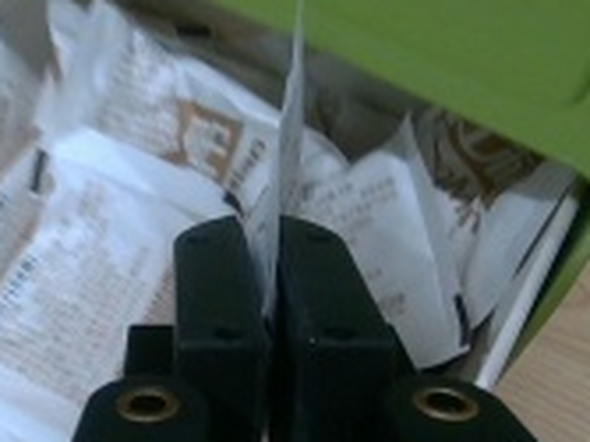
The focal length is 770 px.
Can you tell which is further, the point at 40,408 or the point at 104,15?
the point at 104,15

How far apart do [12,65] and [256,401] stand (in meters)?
0.129

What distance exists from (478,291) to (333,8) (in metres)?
0.061

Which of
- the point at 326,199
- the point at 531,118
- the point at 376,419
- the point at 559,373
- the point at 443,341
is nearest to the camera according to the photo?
the point at 376,419

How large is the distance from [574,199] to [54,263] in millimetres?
104

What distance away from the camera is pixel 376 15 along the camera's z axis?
0.148 meters

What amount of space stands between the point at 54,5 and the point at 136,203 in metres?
0.059

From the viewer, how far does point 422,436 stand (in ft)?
0.227

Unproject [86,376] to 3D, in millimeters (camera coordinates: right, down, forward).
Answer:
(-43, 32, 152)

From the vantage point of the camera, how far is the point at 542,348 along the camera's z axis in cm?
25.4

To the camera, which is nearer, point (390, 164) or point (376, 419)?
point (376, 419)

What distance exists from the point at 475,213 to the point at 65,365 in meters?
0.089

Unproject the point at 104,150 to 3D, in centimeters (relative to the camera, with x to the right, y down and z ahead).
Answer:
(-4.3, -1.6, 17.1)

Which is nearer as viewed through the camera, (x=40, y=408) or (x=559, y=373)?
(x=40, y=408)

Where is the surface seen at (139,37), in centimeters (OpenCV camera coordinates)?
(-3.8, -4.5, 18.5)

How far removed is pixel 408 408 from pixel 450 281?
0.088 metres

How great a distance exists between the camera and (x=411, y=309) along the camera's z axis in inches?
6.34

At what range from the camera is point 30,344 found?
15.5 cm

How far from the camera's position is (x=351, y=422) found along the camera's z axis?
0.258ft

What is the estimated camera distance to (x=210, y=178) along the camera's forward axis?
6.80 inches

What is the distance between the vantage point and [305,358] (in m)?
0.078

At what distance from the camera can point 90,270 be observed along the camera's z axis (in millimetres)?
163

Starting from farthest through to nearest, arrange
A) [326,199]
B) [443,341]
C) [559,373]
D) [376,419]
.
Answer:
1. [559,373]
2. [326,199]
3. [443,341]
4. [376,419]
